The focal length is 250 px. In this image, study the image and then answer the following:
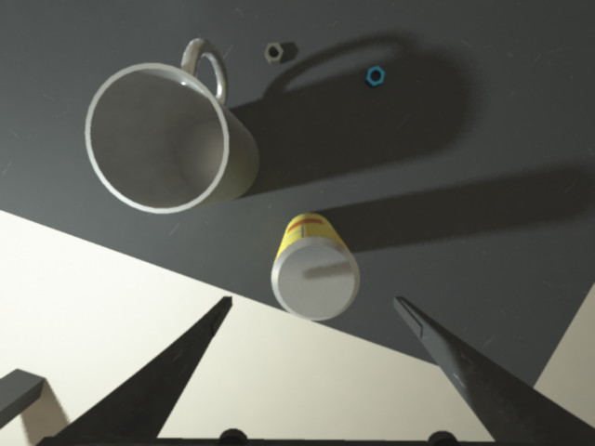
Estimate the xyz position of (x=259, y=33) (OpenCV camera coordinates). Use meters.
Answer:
(-0.037, -0.188, 0.250)

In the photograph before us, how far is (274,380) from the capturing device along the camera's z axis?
1.127 m

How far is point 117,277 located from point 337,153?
1181mm

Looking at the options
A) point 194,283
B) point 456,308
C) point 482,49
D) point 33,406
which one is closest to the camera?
point 482,49

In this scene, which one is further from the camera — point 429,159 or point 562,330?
point 562,330

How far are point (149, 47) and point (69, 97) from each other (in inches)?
3.94

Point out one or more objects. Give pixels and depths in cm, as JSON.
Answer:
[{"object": "can", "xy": [314, 270], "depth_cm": 14.5}, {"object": "mug", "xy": [170, 137], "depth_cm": 24.6}, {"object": "nut", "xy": [378, 73], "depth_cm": 24.9}]

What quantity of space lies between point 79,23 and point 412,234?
406mm

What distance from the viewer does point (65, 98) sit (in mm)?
262

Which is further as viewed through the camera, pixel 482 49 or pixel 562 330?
pixel 562 330

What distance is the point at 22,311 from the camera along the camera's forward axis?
110.1 centimetres

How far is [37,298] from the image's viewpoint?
109.1 cm

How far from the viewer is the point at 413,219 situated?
27.4 cm

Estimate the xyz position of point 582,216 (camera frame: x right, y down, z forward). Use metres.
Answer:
(0.307, -0.007, 0.270)

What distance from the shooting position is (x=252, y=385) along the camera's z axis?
113.3 centimetres

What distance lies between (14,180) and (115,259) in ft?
3.038

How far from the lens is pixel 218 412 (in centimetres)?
115.7

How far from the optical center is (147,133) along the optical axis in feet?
0.693
